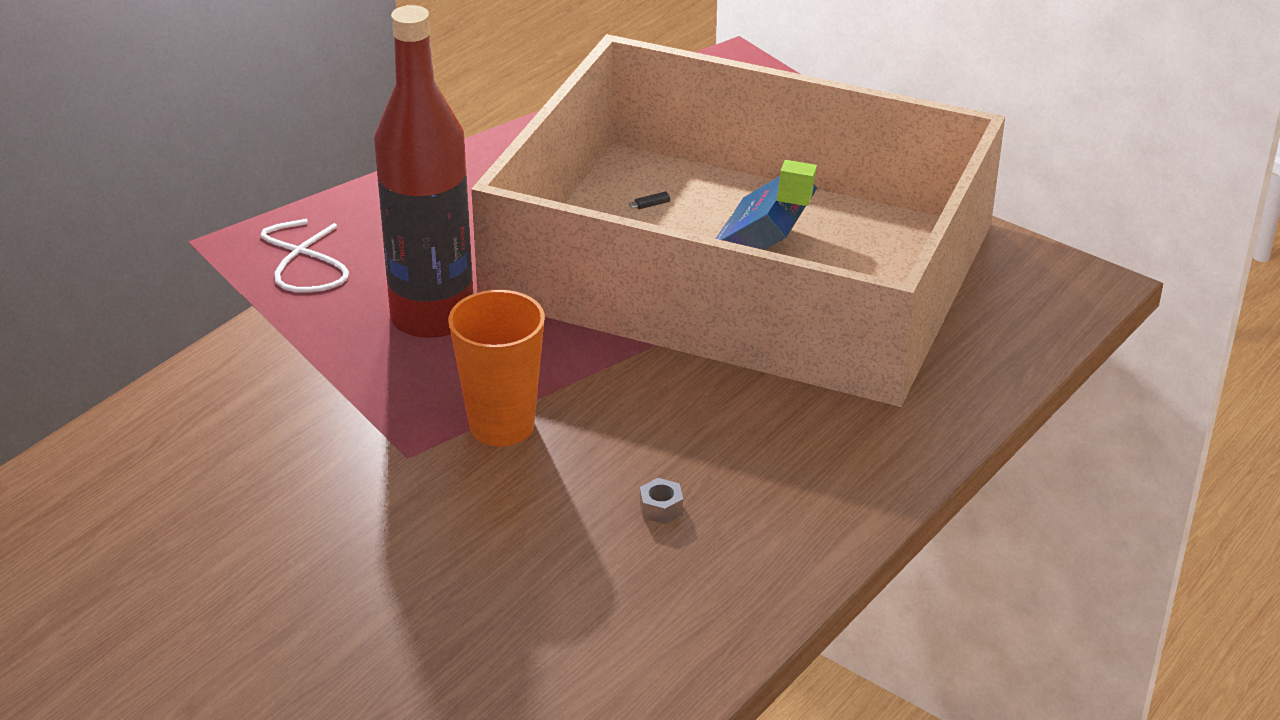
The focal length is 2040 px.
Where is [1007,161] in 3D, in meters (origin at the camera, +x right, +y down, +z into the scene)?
(0.390, -0.211, 2.160)

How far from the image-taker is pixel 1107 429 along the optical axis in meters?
2.257

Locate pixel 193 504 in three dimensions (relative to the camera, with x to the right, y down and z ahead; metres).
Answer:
(-0.358, 0.116, 1.632)

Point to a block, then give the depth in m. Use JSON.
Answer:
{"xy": [796, 182], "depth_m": 1.833}

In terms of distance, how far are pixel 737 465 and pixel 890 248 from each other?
13.59 inches

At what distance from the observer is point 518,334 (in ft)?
5.533

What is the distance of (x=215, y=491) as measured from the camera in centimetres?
164.4

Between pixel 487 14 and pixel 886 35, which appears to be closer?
pixel 886 35

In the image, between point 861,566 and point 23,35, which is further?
point 23,35

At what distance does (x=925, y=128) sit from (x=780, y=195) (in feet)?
0.553

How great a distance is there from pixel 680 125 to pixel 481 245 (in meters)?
0.300

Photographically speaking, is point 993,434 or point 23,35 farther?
point 23,35

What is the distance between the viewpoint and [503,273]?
1821mm

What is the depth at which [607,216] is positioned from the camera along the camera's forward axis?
1.745m

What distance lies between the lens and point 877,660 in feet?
8.877

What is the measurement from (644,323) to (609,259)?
6.8cm

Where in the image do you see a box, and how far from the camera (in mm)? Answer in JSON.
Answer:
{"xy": [761, 218], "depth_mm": 1837}

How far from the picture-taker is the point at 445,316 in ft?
5.894

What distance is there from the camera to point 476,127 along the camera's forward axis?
3854 millimetres
